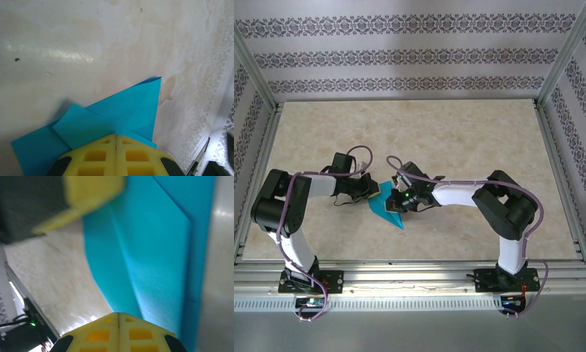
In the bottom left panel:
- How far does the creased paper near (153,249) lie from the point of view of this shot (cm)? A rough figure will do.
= 9
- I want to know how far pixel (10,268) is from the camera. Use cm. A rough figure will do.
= 46
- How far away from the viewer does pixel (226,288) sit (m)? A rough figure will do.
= 0.07
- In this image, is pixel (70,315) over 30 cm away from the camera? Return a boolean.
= false
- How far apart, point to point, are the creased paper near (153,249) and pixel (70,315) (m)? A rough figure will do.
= 0.17
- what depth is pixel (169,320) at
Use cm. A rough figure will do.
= 9
